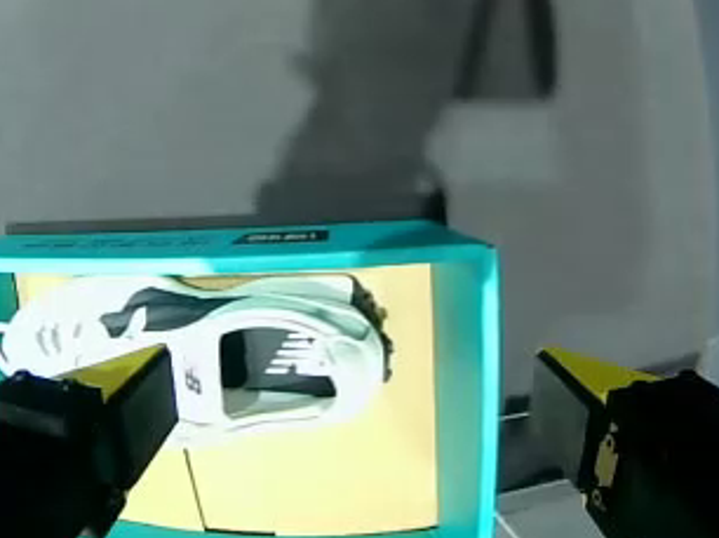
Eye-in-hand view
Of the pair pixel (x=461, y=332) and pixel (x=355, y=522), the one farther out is pixel (x=355, y=522).
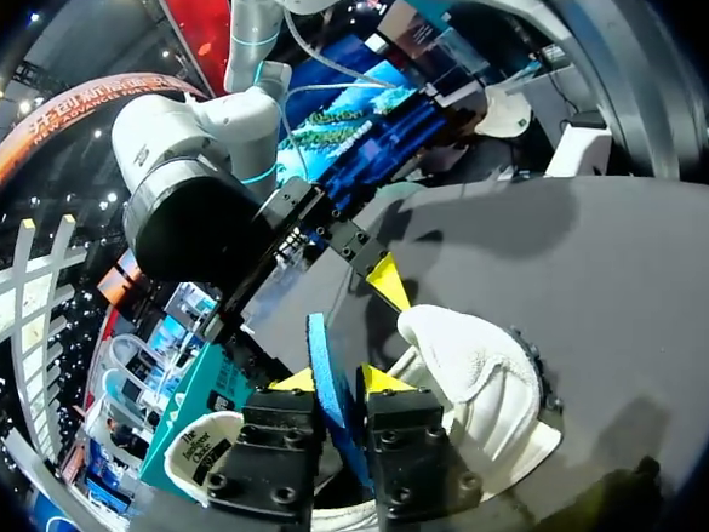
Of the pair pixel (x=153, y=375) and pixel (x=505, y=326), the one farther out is pixel (x=153, y=375).
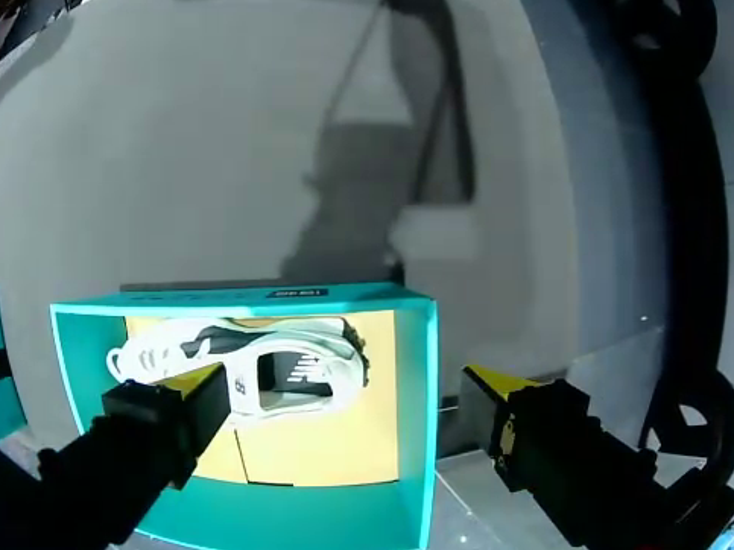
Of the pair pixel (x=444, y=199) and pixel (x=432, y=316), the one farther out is pixel (x=444, y=199).
